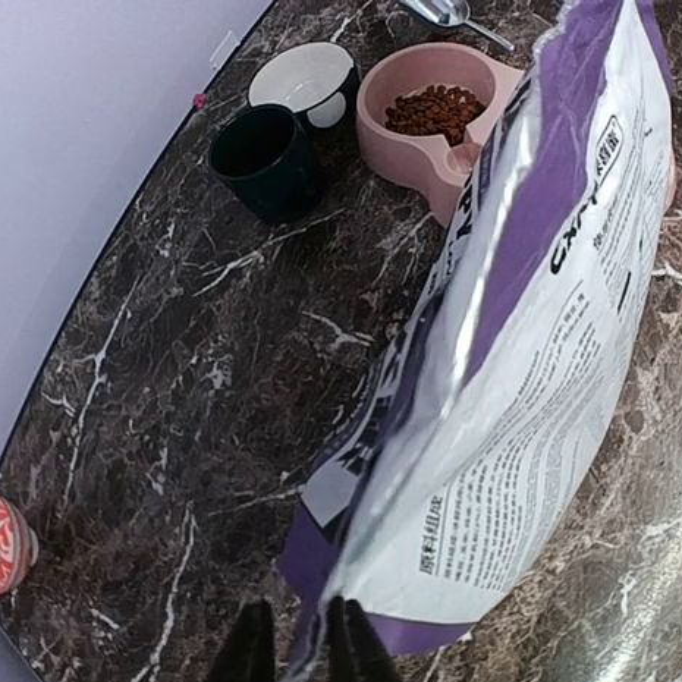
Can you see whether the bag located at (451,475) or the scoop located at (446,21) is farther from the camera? The scoop.
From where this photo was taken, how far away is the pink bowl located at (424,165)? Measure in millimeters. 386 mm.
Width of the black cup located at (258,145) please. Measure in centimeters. 7.9 cm.
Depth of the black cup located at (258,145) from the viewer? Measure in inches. 17.9 in.
